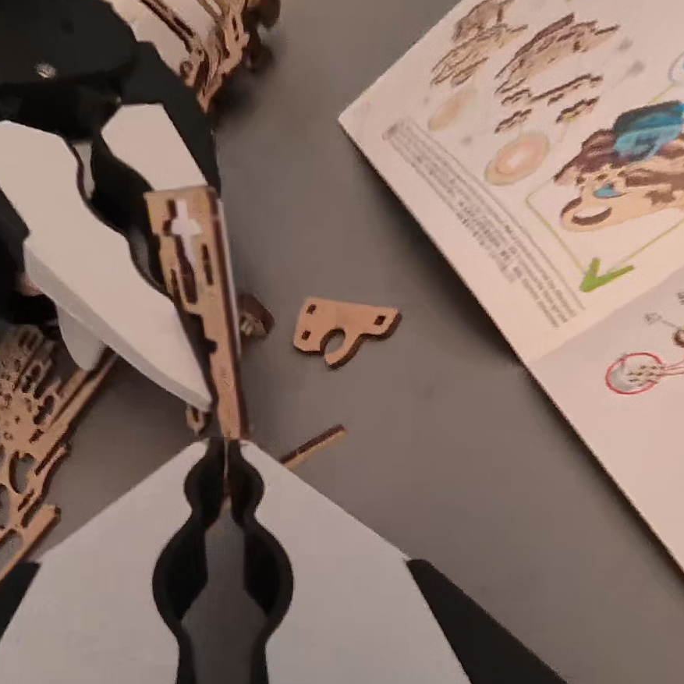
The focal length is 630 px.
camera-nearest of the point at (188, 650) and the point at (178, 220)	point at (188, 650)
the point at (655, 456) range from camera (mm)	133
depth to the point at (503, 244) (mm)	171
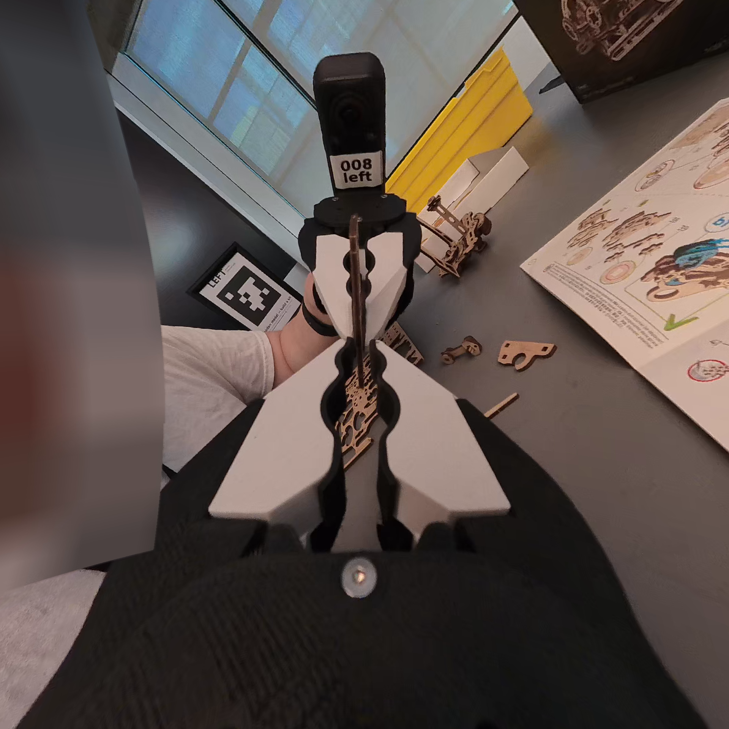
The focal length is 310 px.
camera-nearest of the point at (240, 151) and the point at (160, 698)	point at (160, 698)
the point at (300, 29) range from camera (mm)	2204
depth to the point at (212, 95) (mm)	2420
